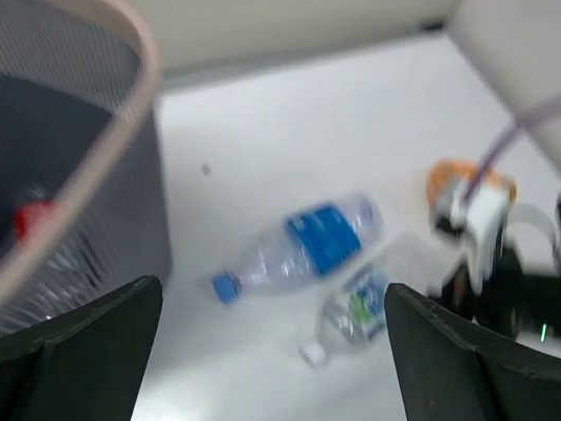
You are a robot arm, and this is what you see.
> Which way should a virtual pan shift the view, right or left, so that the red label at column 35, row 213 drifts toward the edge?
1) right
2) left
1)
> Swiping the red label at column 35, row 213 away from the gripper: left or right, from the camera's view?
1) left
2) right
1)
